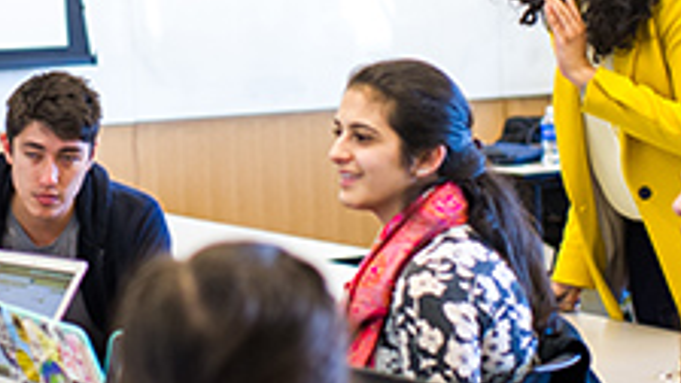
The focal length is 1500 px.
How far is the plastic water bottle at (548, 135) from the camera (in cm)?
634.4
